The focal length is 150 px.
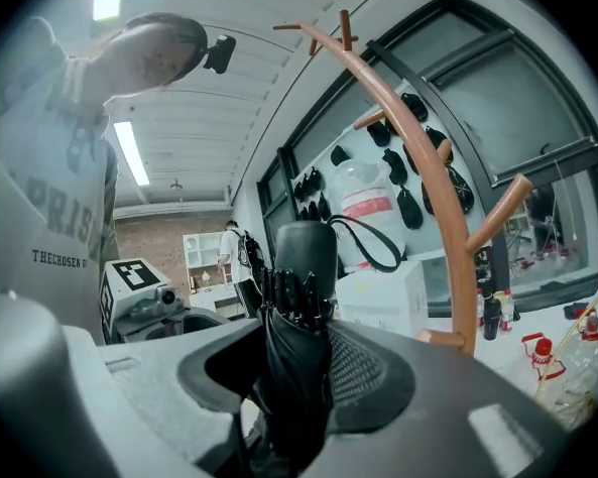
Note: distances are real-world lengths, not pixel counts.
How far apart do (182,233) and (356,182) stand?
338.9cm

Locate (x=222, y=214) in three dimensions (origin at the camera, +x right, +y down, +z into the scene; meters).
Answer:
(-1.770, -0.581, 3.268)

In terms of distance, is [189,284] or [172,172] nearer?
[172,172]

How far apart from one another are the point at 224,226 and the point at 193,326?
345.0 cm

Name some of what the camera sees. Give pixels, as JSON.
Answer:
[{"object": "peg", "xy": [496, 213]}, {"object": "umbrella", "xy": [291, 319]}]

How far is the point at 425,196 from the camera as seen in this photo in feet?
2.56

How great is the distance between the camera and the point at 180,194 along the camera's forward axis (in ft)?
8.54

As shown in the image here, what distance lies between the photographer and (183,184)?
93.08 inches

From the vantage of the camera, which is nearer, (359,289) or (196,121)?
(359,289)

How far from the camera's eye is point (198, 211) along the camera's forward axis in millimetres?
2936

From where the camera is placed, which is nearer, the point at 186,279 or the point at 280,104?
the point at 280,104

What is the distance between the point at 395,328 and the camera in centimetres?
41.4

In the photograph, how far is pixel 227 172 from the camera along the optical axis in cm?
258.4

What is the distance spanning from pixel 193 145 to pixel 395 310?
2.72 metres

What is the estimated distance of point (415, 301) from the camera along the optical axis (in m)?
0.43

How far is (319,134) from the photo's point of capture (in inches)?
60.92

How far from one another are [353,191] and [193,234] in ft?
10.75

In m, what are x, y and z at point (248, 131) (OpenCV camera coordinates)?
(-0.704, -1.532, 1.848)
